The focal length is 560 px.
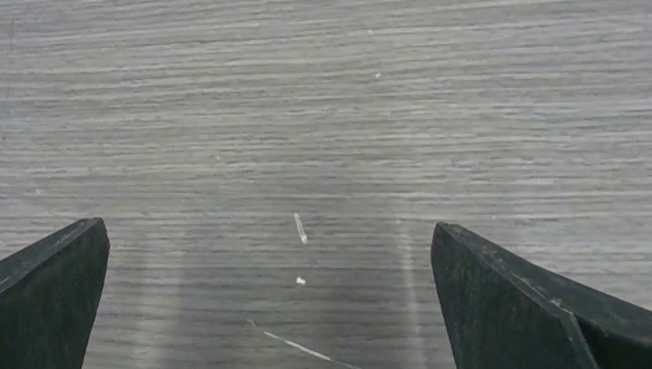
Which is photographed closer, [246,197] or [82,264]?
[82,264]

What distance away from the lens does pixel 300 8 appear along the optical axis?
0.22 m

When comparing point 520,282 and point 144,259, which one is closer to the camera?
point 520,282

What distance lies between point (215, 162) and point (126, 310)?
5.9 centimetres

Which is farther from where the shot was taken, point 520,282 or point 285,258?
point 285,258

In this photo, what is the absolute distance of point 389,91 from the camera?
204 millimetres

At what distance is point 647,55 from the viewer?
200mm

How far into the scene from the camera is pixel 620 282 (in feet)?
0.57

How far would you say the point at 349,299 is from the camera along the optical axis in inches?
7.04

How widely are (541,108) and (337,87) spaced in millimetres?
70

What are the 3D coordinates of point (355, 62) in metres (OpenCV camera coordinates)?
(0.011, -0.046, 0.210)

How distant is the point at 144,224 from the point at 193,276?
0.03m

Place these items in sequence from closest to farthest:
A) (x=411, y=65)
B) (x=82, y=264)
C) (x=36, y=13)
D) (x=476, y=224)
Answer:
(x=82, y=264) < (x=476, y=224) < (x=411, y=65) < (x=36, y=13)

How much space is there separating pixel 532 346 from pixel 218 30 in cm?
17.1

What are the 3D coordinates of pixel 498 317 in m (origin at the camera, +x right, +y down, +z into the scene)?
(0.033, 0.026, 0.111)

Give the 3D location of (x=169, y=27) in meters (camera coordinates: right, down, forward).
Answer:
(-0.065, -0.065, 0.224)

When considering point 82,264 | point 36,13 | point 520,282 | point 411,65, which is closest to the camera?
point 520,282

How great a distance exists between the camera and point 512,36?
8.16 inches

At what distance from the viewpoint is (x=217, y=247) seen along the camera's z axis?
0.19 metres

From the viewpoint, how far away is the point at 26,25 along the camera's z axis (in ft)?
0.76

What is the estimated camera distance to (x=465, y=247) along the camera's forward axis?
129 millimetres

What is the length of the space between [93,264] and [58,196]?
0.263ft
